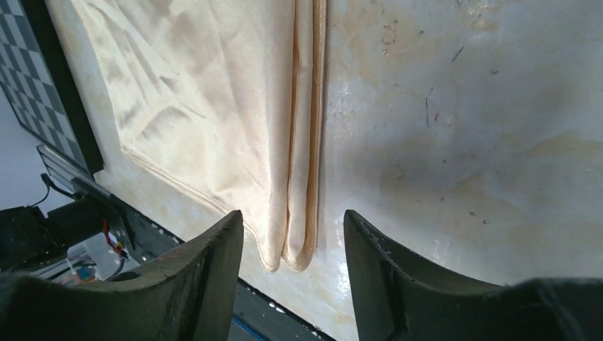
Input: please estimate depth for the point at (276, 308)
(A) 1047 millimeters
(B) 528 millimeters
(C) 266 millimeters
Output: C
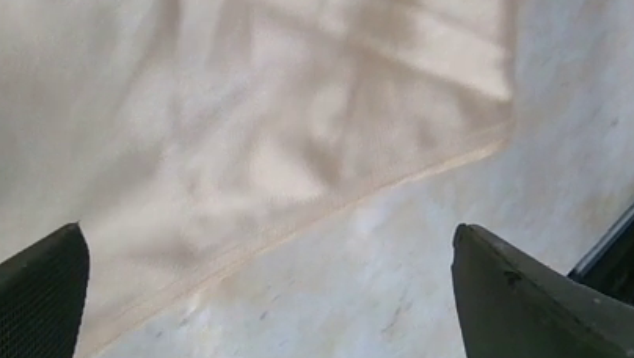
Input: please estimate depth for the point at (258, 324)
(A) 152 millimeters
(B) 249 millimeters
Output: B
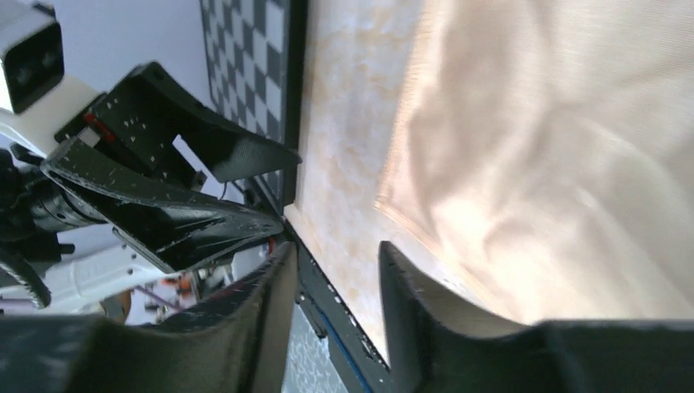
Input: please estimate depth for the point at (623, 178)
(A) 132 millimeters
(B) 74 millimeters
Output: A
